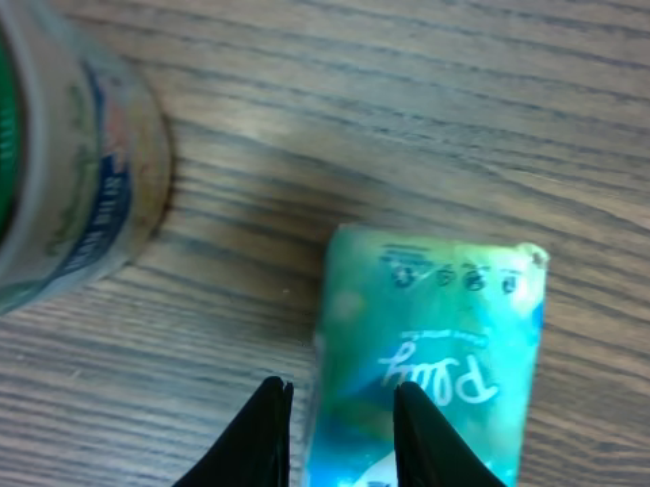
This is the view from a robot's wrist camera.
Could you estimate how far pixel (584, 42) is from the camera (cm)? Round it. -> Close to 12 cm.
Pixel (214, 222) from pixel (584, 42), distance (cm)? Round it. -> It comes to 11 cm.
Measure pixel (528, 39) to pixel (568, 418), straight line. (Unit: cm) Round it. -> Looks like 11 cm.
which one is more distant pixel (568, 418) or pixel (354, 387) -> That's pixel (568, 418).
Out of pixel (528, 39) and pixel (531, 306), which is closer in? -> Should be pixel (531, 306).
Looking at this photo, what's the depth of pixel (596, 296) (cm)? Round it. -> Looks like 12 cm.
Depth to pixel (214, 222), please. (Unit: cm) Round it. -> The camera is 12 cm from pixel (214, 222).
